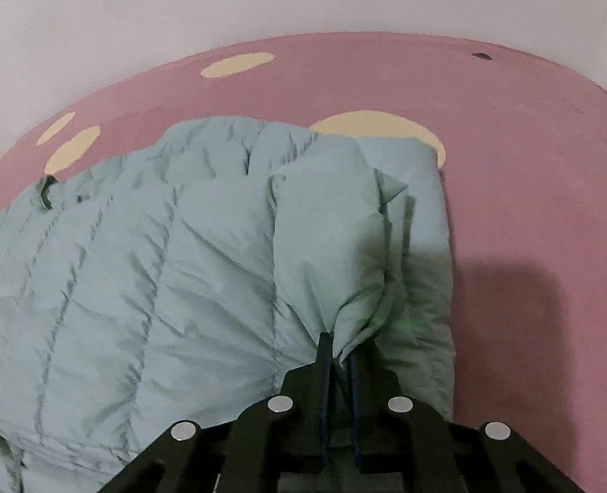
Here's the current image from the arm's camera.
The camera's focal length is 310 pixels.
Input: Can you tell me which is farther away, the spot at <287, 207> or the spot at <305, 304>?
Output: The spot at <287, 207>
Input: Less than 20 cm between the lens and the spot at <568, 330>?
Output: Yes
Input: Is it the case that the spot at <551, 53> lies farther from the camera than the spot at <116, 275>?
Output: Yes
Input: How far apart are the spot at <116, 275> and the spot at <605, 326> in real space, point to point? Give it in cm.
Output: 26.5 cm
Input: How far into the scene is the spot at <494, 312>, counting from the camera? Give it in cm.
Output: 12.2 cm
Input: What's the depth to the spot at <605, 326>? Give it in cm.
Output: 10.2 cm
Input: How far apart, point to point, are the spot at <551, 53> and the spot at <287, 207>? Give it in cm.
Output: 68.2 cm
